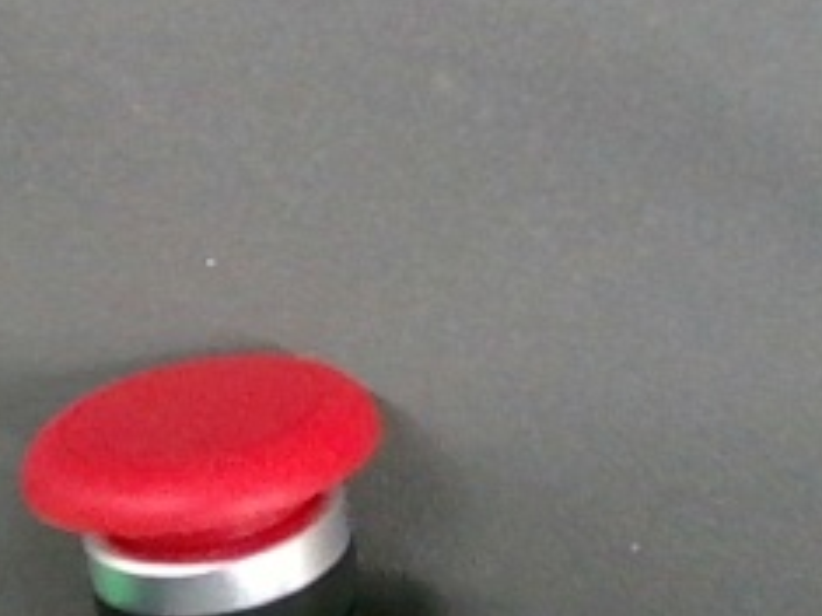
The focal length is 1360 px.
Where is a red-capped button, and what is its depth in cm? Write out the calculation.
Pixel: (197, 460)
Edge pixels: (25, 496), (378, 425)
Span in pixels = sqrt((378 - 25)^2 + (496 - 425)^2) = 360 px
Physical span: about 3.8 cm
Depth = focal length * physical span / span in pixels = 1360 * 3.8 / 360 = 14.4 cm
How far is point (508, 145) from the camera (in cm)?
15.7
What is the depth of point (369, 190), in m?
0.160
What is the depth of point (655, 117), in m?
0.155
